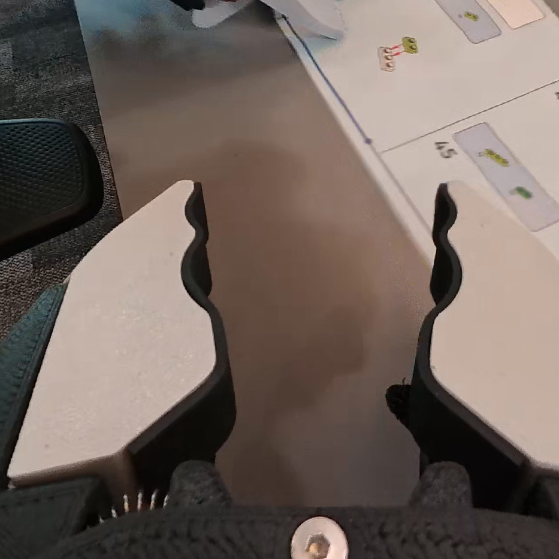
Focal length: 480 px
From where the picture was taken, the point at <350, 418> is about 0.159 metres away.
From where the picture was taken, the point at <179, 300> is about 0.090 metres away.
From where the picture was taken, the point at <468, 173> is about 0.189 metres away.
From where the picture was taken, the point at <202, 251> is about 0.103 metres away.
